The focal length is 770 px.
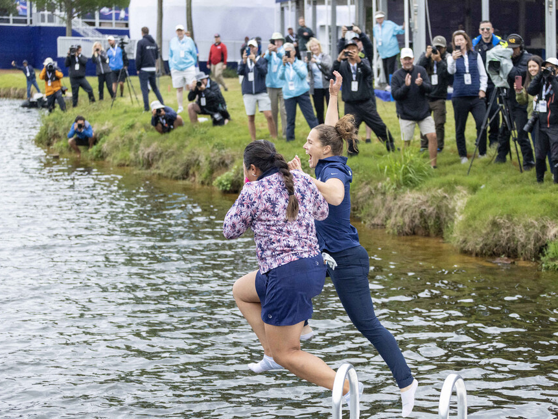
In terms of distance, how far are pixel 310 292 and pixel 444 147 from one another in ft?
32.9

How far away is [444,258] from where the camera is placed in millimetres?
10950

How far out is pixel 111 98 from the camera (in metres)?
24.9

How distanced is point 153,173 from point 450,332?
36.6 ft

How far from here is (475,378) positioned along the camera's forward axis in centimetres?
689

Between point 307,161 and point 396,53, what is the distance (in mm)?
6284

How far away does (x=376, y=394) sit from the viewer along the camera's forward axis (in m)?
6.64

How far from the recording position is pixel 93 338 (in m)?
8.10

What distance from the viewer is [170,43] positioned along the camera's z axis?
19394mm

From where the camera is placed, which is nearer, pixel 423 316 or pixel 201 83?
pixel 423 316

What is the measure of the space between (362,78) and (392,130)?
300 cm

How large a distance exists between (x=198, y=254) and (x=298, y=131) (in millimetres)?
5841

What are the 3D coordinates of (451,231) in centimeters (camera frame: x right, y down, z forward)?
(262, 33, 1173)

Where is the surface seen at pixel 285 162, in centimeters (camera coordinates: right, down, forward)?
(4, -32, 522)

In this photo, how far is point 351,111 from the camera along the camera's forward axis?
14.0 metres

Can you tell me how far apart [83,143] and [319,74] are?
8.03 meters

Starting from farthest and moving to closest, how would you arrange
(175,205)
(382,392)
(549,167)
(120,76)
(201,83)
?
(120,76)
(201,83)
(175,205)
(549,167)
(382,392)

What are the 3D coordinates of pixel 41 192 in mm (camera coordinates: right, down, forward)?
(-4934, -356, 16022)

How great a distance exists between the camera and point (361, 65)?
13.6 m

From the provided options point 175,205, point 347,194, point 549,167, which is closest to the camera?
point 347,194

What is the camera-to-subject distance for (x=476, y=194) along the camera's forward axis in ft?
38.8

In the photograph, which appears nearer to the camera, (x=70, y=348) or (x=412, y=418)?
(x=412, y=418)

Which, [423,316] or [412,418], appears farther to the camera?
[423,316]
